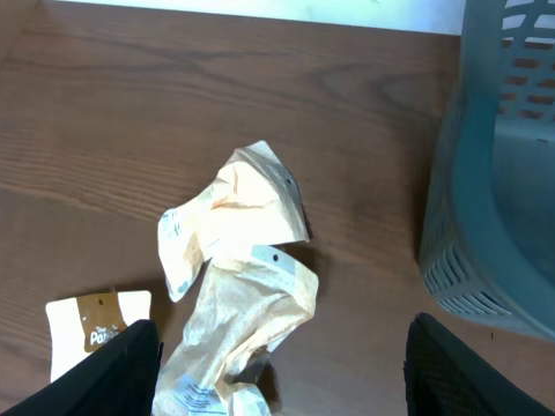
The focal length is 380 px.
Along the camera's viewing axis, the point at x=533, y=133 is 43 cm out.
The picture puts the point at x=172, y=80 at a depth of 55 cm.
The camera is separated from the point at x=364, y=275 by 43 cm.
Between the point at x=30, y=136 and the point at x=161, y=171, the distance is 23 cm.
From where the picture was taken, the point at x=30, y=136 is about 54 cm away.
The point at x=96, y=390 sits 7 cm from the camera.
